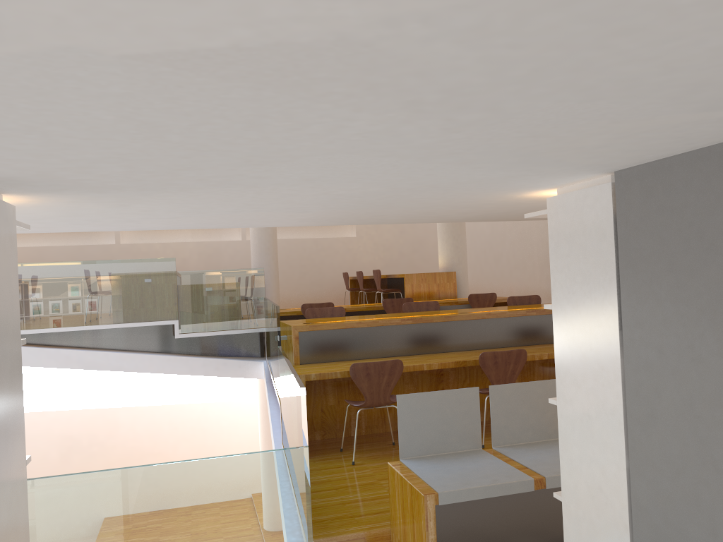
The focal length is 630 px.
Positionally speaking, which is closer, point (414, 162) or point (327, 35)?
point (327, 35)

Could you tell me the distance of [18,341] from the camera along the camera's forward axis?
5.54 ft

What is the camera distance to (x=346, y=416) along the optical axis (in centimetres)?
461

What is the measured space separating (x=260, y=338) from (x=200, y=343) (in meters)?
0.77

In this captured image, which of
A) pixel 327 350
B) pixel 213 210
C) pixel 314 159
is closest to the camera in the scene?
pixel 314 159

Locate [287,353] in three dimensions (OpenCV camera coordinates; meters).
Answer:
(-0.63, 0.70, 5.33)

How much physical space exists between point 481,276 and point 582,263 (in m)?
10.2

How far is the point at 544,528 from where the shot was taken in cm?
336

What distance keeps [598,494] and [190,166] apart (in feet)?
5.08

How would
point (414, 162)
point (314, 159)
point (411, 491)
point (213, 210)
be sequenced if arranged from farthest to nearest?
point (411, 491) → point (213, 210) → point (414, 162) → point (314, 159)

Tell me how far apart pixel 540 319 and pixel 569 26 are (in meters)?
5.11

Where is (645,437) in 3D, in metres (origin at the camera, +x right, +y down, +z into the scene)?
(0.78, 0.46, 1.72)

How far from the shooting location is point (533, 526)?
3.35 meters

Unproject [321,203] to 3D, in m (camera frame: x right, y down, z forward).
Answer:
(-0.14, -0.24, 2.23)

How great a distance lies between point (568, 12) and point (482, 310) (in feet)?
17.5

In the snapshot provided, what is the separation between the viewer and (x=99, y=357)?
7.36 meters

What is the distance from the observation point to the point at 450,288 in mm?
8753

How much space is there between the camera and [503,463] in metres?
3.05

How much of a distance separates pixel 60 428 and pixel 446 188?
35.2 ft

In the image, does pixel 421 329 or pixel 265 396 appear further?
pixel 265 396

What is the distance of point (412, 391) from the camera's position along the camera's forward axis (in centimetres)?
520

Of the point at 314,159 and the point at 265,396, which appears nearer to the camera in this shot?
the point at 314,159

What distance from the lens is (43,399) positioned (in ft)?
35.5
